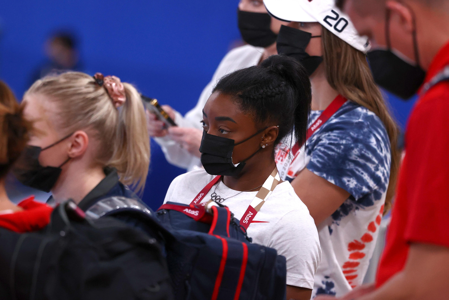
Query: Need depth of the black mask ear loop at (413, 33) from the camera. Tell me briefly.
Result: Roughly 1.32 m.
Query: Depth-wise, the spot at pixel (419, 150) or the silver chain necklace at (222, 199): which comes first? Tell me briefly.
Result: The spot at pixel (419, 150) is the nearer one.
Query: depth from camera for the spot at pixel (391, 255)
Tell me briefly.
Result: Around 1.36 m.
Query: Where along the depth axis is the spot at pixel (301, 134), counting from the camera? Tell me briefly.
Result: The spot at pixel (301, 134) sits about 1.99 m away.
